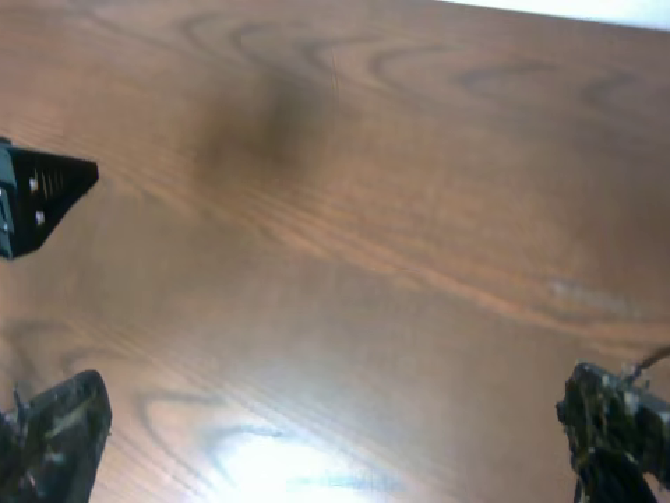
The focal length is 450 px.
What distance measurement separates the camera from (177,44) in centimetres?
62.9

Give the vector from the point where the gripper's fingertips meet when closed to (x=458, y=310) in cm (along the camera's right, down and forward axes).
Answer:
(12.4, 2.4, 35.5)

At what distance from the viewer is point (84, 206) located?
0.588 m

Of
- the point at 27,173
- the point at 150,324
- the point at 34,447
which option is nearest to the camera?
the point at 34,447

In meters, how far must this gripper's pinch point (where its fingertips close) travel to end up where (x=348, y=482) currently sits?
0.383

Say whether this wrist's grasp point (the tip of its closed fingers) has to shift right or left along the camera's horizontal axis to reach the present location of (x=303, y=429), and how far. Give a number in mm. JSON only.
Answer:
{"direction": "left", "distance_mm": 29}

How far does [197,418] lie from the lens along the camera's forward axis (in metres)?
0.478

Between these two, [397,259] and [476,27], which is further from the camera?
[476,27]

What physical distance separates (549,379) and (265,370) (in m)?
0.275

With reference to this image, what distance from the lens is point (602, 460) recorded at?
85 mm

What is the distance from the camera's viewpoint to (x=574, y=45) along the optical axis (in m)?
0.499

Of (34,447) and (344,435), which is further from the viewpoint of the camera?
(344,435)

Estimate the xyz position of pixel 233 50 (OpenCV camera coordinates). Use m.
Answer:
(-0.136, -0.269, 0.602)

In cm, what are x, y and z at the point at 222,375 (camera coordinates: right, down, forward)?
(-12.1, 13.3, 48.5)

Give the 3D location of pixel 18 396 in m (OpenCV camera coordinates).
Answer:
(-0.380, 0.174, 0.533)

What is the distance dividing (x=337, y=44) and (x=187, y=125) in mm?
218

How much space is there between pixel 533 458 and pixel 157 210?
1.604 feet

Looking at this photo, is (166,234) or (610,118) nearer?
(610,118)

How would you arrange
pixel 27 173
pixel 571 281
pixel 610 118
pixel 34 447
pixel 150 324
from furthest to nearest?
pixel 150 324 > pixel 610 118 > pixel 571 281 > pixel 27 173 > pixel 34 447

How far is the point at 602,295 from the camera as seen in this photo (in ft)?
1.396

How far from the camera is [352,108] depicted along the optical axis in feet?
1.766

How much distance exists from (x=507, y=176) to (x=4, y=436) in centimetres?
48.1

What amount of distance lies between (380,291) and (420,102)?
0.733 ft

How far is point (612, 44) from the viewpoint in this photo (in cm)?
49.0

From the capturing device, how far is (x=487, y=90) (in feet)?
1.664

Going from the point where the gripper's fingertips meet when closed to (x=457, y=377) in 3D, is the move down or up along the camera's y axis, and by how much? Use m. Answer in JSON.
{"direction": "down", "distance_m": 0.086}

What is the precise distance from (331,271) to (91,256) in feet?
1.027
